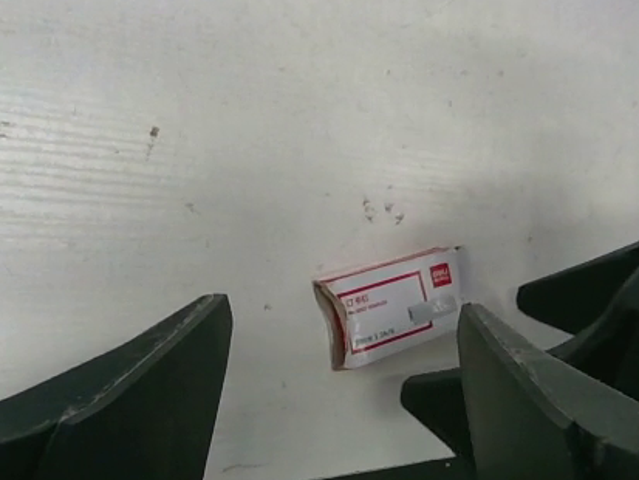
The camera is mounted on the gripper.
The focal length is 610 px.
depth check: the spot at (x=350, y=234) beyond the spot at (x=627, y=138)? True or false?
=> false
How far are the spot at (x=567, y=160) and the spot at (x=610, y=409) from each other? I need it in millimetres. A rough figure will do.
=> approx. 279 millimetres
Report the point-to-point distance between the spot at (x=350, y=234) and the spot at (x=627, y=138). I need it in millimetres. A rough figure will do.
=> approx. 198 millimetres
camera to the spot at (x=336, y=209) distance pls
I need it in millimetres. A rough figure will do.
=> approx. 270 millimetres
